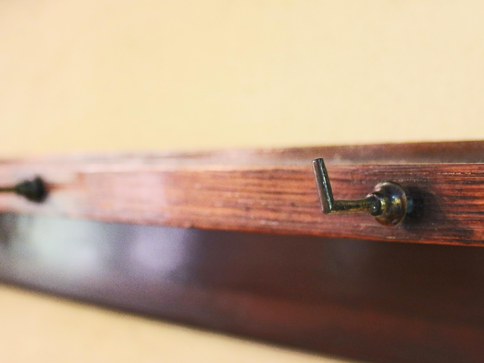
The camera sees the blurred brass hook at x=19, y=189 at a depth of 30.1 centimetres.
